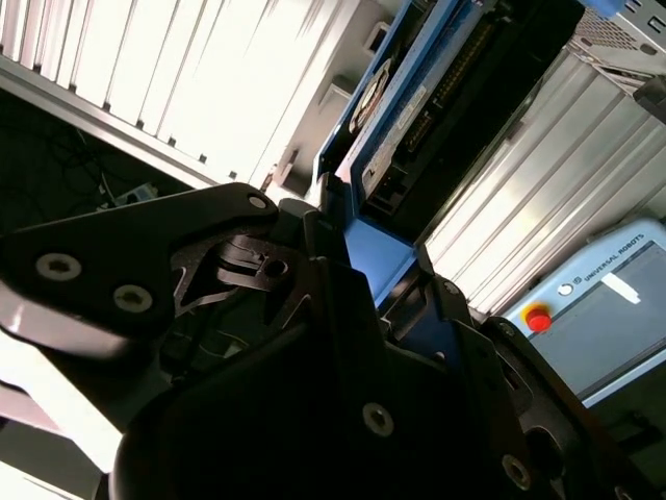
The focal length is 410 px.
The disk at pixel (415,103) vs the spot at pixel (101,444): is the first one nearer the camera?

no

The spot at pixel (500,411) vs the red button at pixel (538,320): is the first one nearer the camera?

yes

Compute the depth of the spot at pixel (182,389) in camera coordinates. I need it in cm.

6.4 centimeters

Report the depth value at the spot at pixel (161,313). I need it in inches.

2.7 inches

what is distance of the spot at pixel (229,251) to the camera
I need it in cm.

10.6 centimeters

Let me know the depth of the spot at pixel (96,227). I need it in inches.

3.0 inches

